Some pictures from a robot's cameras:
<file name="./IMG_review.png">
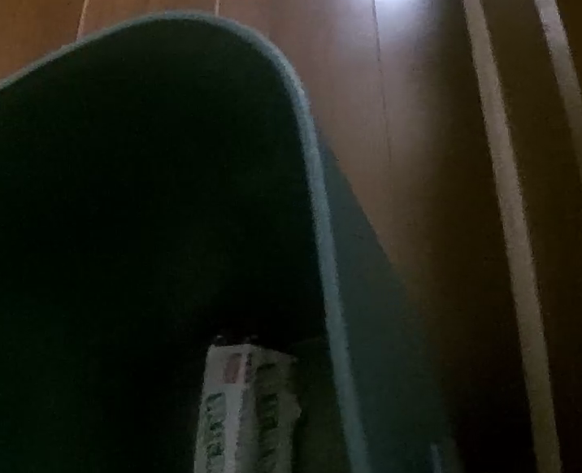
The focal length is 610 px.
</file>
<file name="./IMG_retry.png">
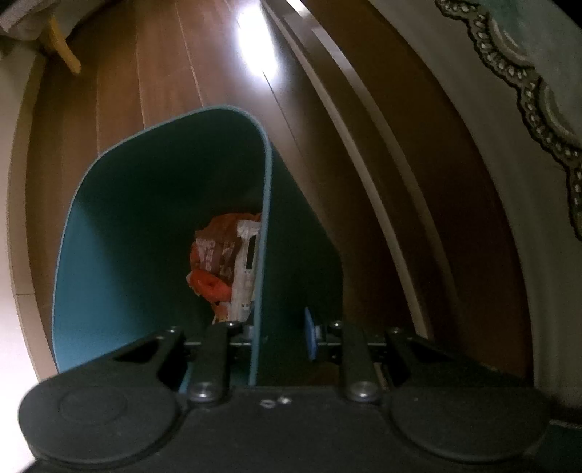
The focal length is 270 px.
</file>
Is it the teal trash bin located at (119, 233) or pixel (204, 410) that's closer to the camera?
Pixel (204, 410)
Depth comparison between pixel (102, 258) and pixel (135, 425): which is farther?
Pixel (102, 258)
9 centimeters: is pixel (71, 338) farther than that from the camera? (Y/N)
Y
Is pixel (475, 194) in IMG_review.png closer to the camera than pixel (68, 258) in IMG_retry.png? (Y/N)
N
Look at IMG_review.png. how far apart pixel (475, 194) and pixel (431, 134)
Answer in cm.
5.3 centimeters
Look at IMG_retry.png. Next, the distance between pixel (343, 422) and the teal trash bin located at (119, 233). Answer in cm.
22.3 centimeters
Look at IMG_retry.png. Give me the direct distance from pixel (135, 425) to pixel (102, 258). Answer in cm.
19.5 centimeters
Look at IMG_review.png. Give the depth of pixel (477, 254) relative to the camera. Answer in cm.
37.4 centimeters
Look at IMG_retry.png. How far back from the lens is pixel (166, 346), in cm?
7.7 centimeters
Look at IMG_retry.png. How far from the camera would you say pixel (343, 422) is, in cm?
4.8 centimeters
